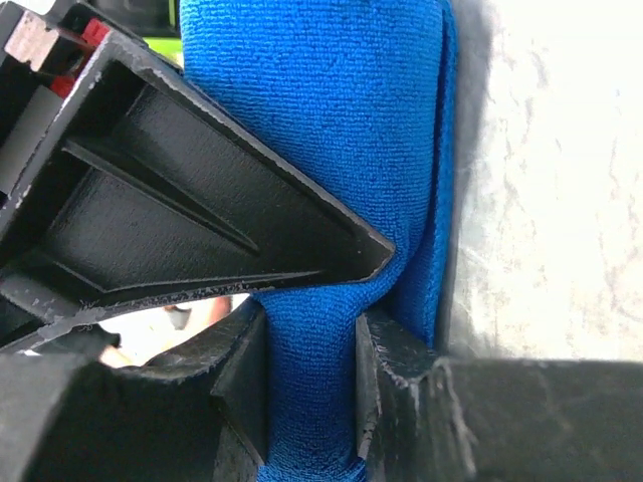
the point at (26, 427) distance to camera (inches): 1.2
the point at (318, 80) depth (from camera) (inches): 3.6
camera depth of the point at (140, 131) (inches): 3.6
